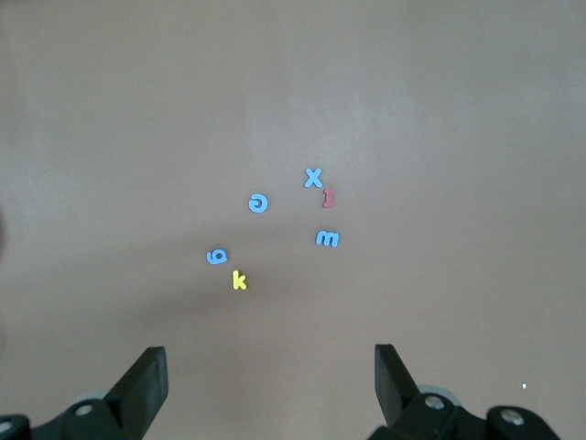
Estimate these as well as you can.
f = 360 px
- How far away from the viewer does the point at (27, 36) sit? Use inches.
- Maybe 22.4 in.
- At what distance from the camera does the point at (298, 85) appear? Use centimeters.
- Around 59.1 cm.
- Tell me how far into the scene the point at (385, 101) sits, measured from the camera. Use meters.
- Maybe 0.598 m.
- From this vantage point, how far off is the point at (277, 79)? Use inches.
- 23.2 in or so.
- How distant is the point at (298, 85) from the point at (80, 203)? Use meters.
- approx 0.420 m
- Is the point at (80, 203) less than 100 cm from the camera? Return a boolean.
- true
